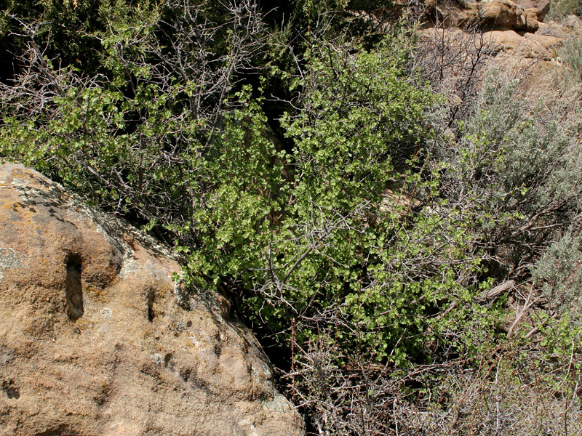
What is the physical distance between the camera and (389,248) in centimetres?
377

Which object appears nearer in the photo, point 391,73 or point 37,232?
point 37,232

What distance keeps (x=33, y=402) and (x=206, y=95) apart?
8.24ft

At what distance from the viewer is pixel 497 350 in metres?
3.95

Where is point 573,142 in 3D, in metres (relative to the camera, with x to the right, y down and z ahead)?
(3.58, -0.95, 6.17)

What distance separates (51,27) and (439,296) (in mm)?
3940

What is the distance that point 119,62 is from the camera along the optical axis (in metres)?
3.41

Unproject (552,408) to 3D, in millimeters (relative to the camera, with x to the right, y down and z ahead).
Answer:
(1768, 1291, 3291)

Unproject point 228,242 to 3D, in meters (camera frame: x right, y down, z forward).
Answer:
(-0.45, 0.18, 3.50)

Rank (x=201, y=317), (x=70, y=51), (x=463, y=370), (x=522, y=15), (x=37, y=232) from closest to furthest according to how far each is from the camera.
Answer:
1. (x=37, y=232)
2. (x=201, y=317)
3. (x=463, y=370)
4. (x=70, y=51)
5. (x=522, y=15)

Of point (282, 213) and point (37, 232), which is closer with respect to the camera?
point (37, 232)

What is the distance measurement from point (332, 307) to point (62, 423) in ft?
6.34

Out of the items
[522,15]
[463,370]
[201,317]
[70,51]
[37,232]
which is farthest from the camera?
[522,15]

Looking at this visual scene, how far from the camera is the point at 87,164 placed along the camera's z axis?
3232 mm

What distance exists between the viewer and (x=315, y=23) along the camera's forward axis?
224 inches

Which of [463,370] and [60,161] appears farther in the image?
[463,370]

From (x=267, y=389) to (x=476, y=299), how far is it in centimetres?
202

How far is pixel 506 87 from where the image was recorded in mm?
5746

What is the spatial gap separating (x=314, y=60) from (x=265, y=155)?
109cm

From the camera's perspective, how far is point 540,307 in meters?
4.80

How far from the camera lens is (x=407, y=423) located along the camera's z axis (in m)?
3.25

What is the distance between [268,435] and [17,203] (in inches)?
76.6

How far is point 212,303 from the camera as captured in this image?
3200 millimetres
